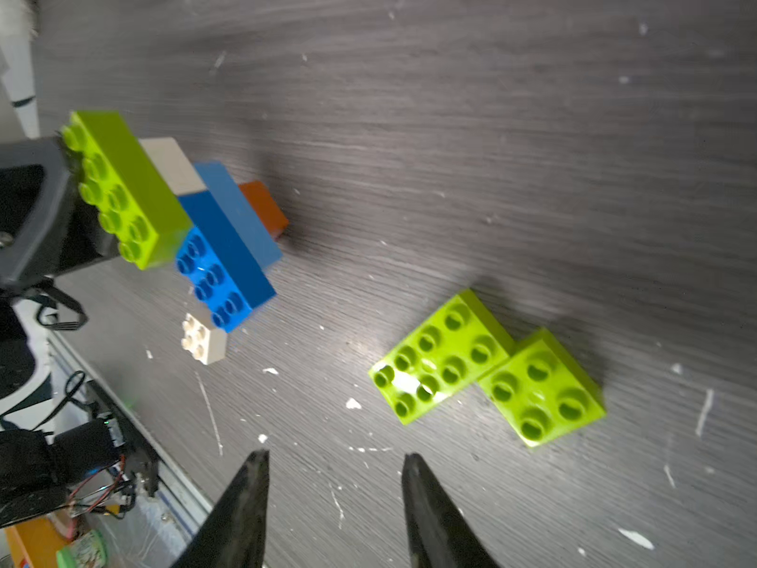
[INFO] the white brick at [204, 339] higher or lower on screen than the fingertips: higher
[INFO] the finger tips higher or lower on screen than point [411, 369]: lower
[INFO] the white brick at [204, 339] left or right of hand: left
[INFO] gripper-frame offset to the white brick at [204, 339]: left: 125 mm / down: 66 mm / forward: 153 mm
